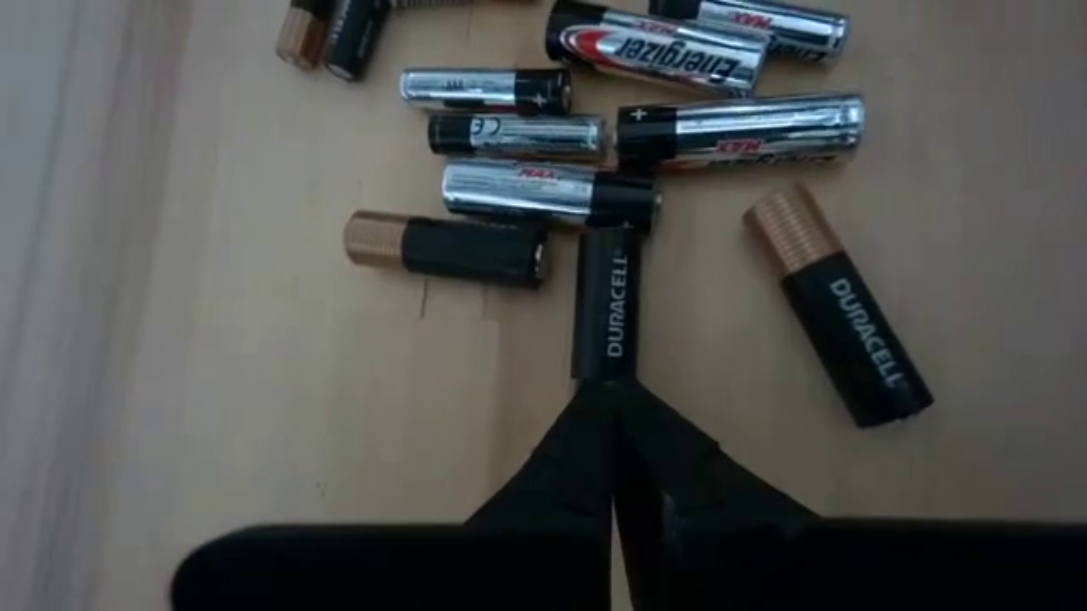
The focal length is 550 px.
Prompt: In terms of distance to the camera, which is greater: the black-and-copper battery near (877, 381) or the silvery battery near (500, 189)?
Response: silvery battery

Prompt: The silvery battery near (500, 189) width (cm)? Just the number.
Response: 1.3

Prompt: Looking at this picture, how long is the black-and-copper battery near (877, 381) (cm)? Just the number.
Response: 4.9

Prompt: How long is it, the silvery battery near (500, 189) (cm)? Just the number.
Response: 5.1

